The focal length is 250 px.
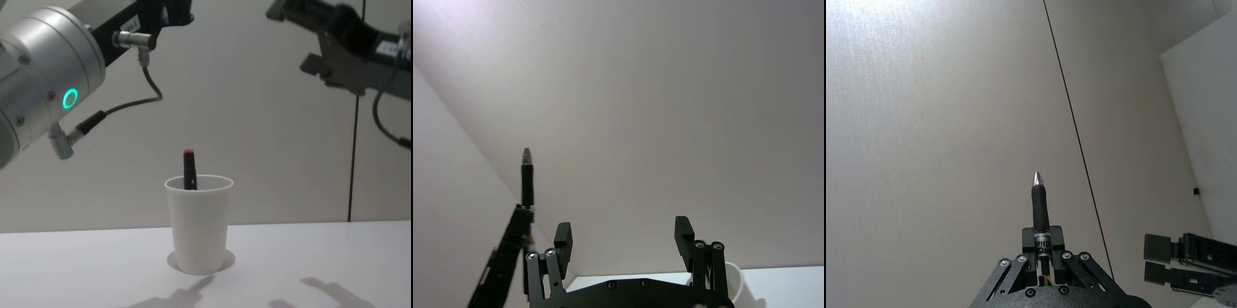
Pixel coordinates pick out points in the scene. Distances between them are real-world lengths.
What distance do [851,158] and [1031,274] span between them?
32.8 centimetres

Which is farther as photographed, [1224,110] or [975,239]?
[1224,110]

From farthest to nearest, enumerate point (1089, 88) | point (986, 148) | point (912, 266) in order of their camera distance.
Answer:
point (1089, 88) → point (986, 148) → point (912, 266)

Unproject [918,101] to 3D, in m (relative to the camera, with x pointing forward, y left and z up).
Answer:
(0.407, 0.185, 0.079)

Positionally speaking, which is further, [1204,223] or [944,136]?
[1204,223]

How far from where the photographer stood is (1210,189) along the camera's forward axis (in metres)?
0.712

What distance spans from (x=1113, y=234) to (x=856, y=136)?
510 mm

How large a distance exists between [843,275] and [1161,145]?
72.6 cm

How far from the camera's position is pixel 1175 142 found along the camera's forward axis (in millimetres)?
735

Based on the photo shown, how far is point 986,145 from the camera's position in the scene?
1.471ft

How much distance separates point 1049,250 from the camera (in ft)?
0.516

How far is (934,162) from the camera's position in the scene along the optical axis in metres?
0.400

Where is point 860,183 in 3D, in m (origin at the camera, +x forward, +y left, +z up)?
(0.347, 0.238, -0.046)

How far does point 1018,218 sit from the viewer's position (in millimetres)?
450

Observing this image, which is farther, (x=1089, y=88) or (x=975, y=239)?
(x=1089, y=88)

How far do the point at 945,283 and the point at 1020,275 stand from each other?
11.38 inches

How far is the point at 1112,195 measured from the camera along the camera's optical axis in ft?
1.879

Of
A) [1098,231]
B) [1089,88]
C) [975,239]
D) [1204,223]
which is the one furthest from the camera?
[1204,223]

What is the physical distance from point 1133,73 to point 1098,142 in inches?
10.32

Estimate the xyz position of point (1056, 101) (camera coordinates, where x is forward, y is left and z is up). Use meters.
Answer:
(0.546, -0.051, 0.104)

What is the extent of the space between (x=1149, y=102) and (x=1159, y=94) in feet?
0.214

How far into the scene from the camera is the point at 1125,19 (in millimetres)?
733

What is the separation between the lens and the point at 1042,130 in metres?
0.514
